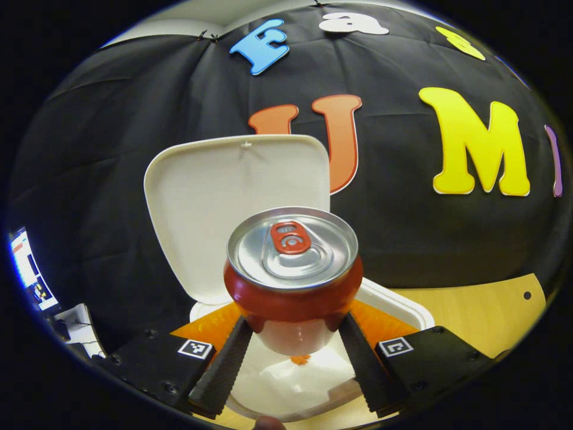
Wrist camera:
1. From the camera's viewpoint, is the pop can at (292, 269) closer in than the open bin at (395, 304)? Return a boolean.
true
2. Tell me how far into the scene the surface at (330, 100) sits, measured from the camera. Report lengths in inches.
The distance from the camera to the surface at (330, 100) is 14.7 inches.
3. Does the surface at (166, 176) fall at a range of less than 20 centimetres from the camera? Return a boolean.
true
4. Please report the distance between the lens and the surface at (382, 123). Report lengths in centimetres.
The camera is separated from the surface at (382, 123) by 33.7 centimetres.
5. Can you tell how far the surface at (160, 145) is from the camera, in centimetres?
The surface at (160, 145) lies at roughly 50.1 centimetres from the camera.
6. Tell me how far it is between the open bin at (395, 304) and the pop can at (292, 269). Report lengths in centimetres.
Going straight from the open bin at (395, 304) to the pop can at (292, 269) covers 14.5 centimetres.
